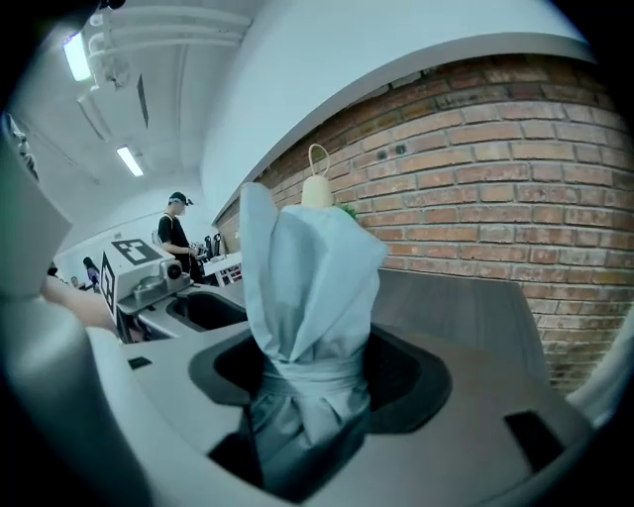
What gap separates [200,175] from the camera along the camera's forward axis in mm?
2795

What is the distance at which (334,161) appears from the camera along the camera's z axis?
0.61 m

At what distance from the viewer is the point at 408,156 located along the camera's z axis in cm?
40.4

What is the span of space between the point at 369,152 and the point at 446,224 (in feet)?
1.22

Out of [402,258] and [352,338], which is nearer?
[352,338]

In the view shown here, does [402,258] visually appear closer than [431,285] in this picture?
No

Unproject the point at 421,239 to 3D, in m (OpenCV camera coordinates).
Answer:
(0.369, -0.042, 0.466)

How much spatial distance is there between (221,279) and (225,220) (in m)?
1.63

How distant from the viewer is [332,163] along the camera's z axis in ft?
2.05

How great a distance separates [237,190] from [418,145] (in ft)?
4.76

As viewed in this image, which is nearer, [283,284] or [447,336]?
[283,284]

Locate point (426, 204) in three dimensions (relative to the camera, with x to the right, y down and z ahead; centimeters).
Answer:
(36.2, -15.4, 42.0)

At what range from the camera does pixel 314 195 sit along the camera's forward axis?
0.12 metres

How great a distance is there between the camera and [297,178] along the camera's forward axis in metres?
0.82

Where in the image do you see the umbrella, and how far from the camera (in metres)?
(313, 262), 0.065 metres

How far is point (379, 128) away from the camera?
1.401 ft

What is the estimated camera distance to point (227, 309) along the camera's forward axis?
6.36 inches

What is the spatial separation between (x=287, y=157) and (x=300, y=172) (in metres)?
0.16
